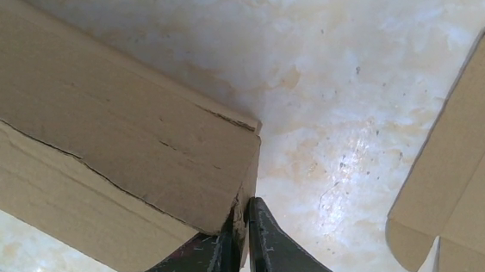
If I wanted my jaws lined up with the cardboard at (31, 114), how far would I slide sideways?

83 mm to the left

how far do the fingers have to go forward to get to the cardboard at (31, 114)

About 24 mm

